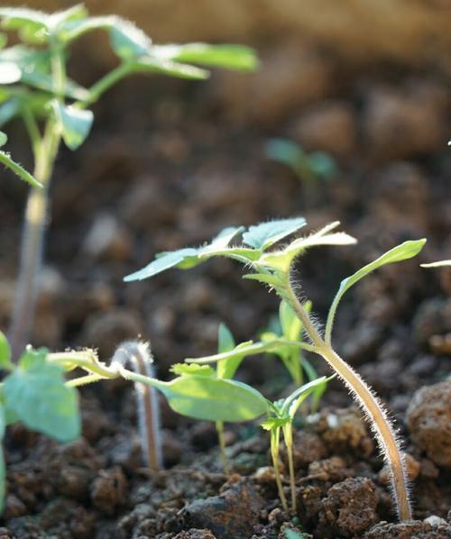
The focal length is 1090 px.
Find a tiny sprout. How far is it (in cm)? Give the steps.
Position in the image: (287, 290)
Opposite edges: (238, 228), (409, 517)
Apparent span = √((409 - 238)² + (517 - 228)²) = 336 px
Actual span ≈ 7.3 cm
Depth = focal length × actual span / apparent span = 1090 × 7.3 / 336 = 23.7 cm
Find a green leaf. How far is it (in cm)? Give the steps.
Position in the image: (212, 398)
Opposite edges: (142, 381), (266, 407)
Apparent span = √((266 - 142)² + (407 - 381)²) = 127 px
Actual span ≈ 2.6 cm
Depth = focal length × actual span / apparent span = 1090 × 2.6 / 127 = 22.3 cm
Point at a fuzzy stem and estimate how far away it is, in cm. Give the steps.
Position in the image: (366, 406)
Opposite edges: (289, 279), (411, 516)
Apparent span = √((411 - 289)² + (516 - 279)²) = 267 px
Actual span ≈ 5.9 cm
Depth = focal length × actual span / apparent span = 1090 × 5.9 / 267 = 24.1 cm
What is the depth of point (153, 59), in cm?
31.4
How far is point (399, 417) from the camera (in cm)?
28.7
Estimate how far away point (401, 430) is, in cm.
28.3
